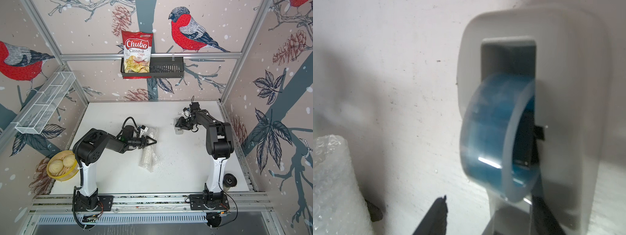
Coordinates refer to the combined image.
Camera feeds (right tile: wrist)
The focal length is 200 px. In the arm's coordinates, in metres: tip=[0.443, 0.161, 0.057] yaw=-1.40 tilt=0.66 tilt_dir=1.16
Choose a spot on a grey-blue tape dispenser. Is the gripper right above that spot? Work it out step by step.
Grey-blue tape dispenser: pixel (555, 107)
Spot straight below the gripper: (527, 169)
Error right in the image ≈ 0.029 m
Error up in the image ≈ 0.050 m
Image right, in the arm's axes = (cos(yaw), sin(yaw)) = (cos(-1.40), sin(-1.40)) = (0.170, -0.985)
Image up, in the arm's axes = (-sin(yaw), cos(yaw)) = (0.985, 0.170)
Move = error right × image right + error up × image up = 0.029 × (0.170, -0.985) + 0.050 × (0.985, 0.170) = (0.054, -0.020) m
Target = tip + move = (0.443, 0.161) + (0.054, -0.020) = (0.497, 0.141) m
Length of the move = √(0.054² + (-0.020)²) = 0.058 m
Lined up (within 0.02 m)? 0.058 ≥ 0.02, so no
